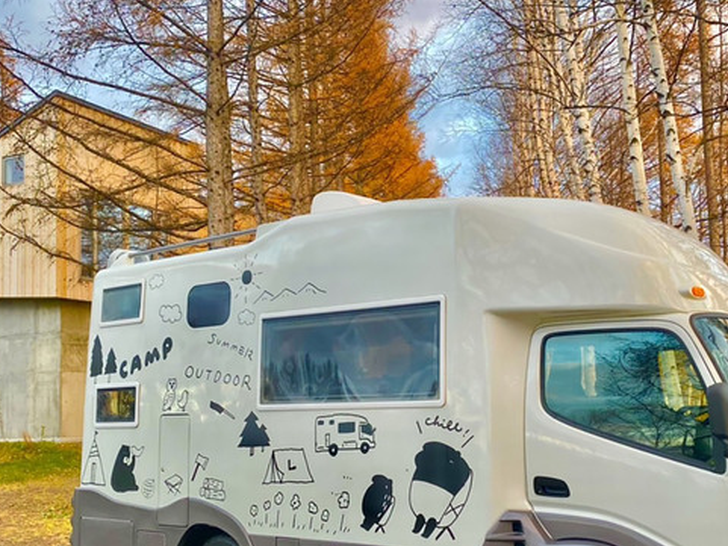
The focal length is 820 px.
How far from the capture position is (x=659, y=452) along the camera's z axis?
4293 mm

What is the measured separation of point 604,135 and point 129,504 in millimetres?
14113

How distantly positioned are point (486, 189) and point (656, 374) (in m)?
23.6

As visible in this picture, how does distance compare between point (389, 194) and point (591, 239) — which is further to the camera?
point (389, 194)

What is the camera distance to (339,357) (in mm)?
5668

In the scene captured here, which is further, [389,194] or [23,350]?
[23,350]

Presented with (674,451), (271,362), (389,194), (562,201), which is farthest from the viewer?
(389,194)

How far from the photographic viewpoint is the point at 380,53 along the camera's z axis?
16.0m

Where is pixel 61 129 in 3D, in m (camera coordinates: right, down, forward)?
(-3.95, -1.86, 11.46)

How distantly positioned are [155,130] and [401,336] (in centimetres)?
901

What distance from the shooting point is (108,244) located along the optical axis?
50.8 feet

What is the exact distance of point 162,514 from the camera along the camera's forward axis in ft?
21.8

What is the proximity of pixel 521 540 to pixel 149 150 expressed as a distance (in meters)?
10.8

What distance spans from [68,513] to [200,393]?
8957 millimetres

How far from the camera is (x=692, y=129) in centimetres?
1768

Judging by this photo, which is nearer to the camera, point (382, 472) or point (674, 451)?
point (674, 451)

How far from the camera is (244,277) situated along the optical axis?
21.0 ft

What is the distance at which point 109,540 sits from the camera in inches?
276

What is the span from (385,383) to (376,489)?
2.27 feet

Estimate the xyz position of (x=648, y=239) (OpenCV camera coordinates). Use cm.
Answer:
(170, -20, 483)

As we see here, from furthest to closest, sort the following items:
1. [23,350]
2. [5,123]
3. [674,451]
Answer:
[23,350] > [5,123] > [674,451]

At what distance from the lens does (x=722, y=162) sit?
1673 cm

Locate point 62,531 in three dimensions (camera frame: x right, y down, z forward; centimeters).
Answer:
(-443, 384, 1232)
